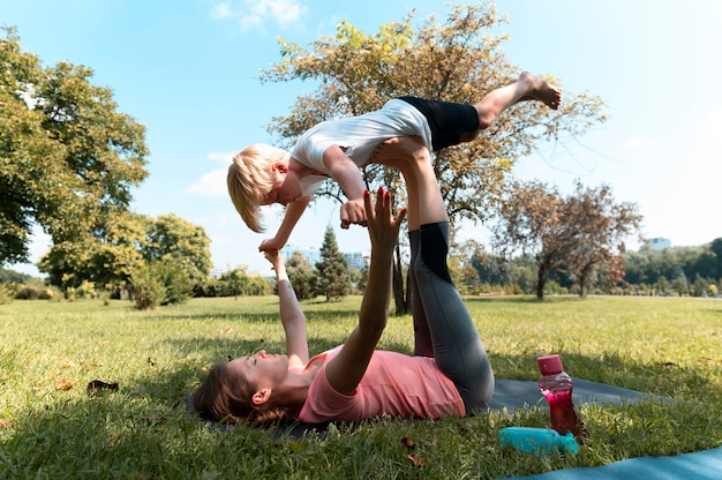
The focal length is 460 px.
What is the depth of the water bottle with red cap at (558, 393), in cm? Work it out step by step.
Edges: (556, 354), (580, 443)
Physical span ≈ 37.0 cm
Span in pixels = √((580 - 556)² + (443 - 354)²) = 92 px
Distance from the camera = focal length × physical span / span in pixels = 460 × 37.0 / 92 = 185.0 cm
